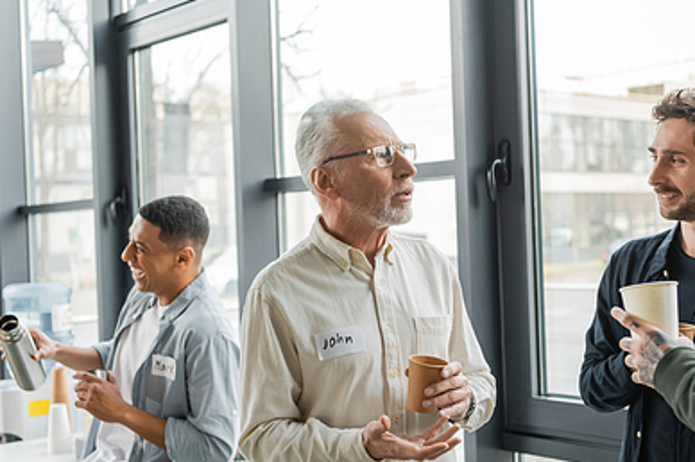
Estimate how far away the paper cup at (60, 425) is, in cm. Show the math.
Edge pixels: (59, 403), (59, 454)
True size ~ 20.1 cm
Size in pixels = 454 - 403 = 51 px
Focal length ~ 810 px
Distance from the camera = focal length * true size / size in pixels = 810 * 20.1 / 51 = 319.2 cm
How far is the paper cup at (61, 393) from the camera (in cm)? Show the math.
Edge pixels: (66, 369), (71, 428)
True size ~ 25.9 cm
Size in pixels = sqrt((71 - 66)**2 + (428 - 369)**2) = 59 px
Distance from the camera = focal length * true size / size in pixels = 810 * 25.9 / 59 = 355.6 cm
